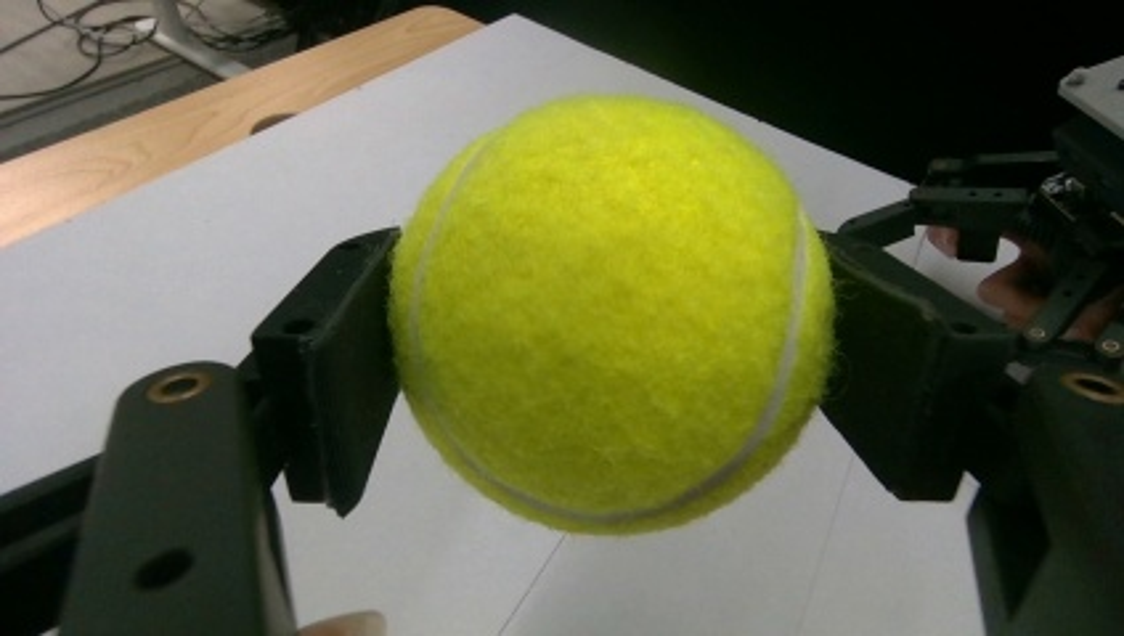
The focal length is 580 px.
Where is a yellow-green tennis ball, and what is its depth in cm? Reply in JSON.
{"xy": [611, 282], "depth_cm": 7.6}
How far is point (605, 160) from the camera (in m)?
0.08
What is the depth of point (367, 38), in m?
0.52
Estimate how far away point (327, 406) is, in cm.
7.7
